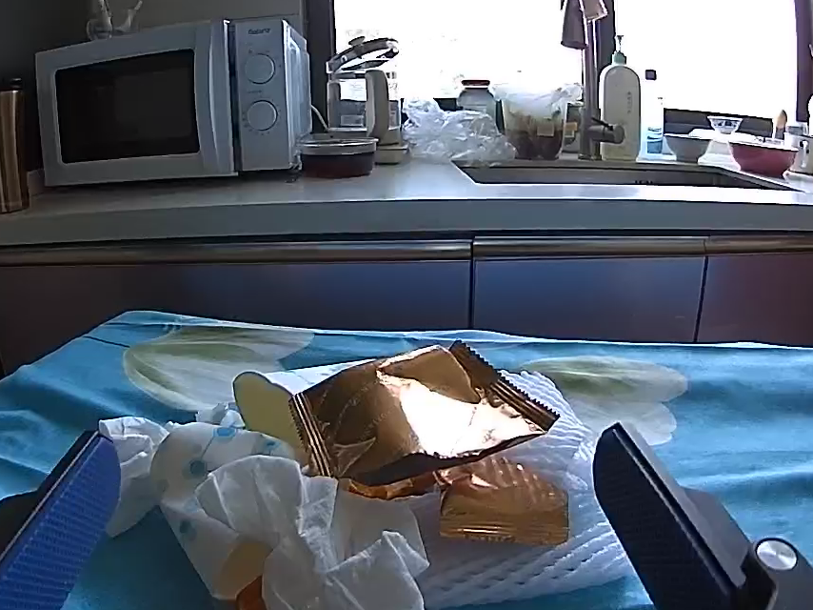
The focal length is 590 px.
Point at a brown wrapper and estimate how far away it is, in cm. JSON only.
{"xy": [409, 415], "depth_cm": 25.1}
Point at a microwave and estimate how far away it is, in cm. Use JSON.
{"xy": [198, 96], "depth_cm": 83.2}
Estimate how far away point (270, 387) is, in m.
0.302
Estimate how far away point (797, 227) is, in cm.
68.5
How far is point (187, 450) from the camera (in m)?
0.267
